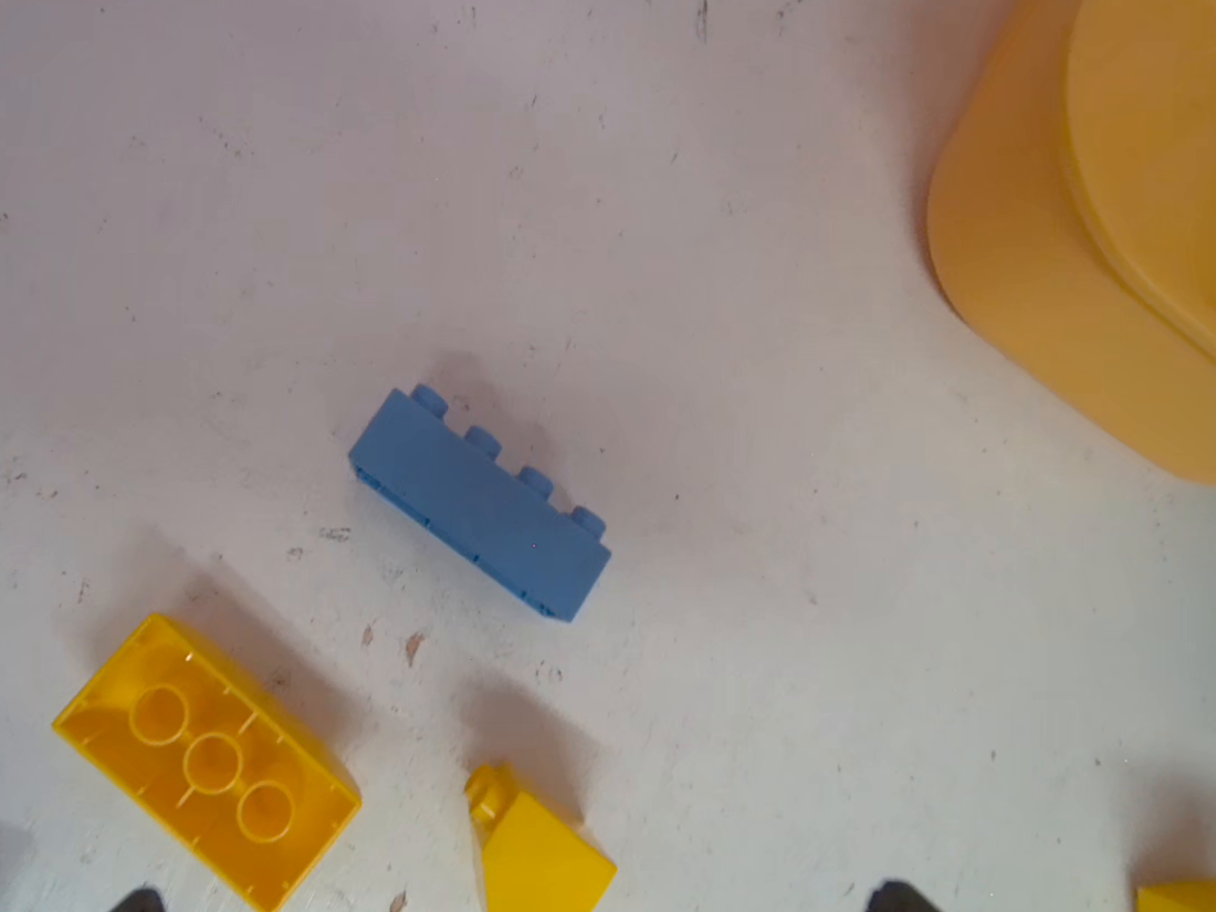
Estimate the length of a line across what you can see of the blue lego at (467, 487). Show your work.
True size ≈ 6.3 cm
Opposite edges: (374, 418), (594, 583)
Apparent size = √((594 − 374)² + (583 − 418)²) = 275 px
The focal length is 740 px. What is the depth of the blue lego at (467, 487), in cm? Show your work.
Depth = focal length × true size / apparent size = 740 × 6.3 / 275 = 17.0 cm
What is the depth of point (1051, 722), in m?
0.23
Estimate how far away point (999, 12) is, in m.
0.24
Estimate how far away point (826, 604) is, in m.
0.22
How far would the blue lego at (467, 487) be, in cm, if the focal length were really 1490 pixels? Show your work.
Depth = focal length × true size / apparent size = 1490 × 6.3 / 275 = 34.1 cm
